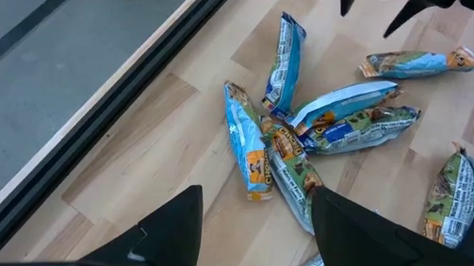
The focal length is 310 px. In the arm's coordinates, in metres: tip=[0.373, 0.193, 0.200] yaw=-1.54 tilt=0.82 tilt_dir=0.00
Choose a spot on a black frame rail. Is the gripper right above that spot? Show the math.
Black frame rail: at (4, 222)
Going straight down, the gripper lands at: (235, 260)
Offset right in the picture ≈ -0.206 m
Offset up in the picture ≈ 0.028 m
Picture right, in the arm's axes = (cos(yaw), sin(yaw)) = (cos(-1.54), sin(-1.54)) = (0.031, -1.000)
Picture up, in the arm's axes = (-sin(yaw), cos(yaw)) = (1.000, 0.031)
Move = offset right · picture right + offset up · picture up = -0.206 · (0.031, -1.000) + 0.028 · (1.000, 0.031) = (0.022, 0.207) m
Goal = tip + move = (0.373, 0.193) + (0.022, 0.207) = (0.395, 0.400) m
Length of the move = √(0.022² + 0.207²) = 0.208 m
Lined up (within 0.02 m)? 0.208 ≥ 0.02, so no
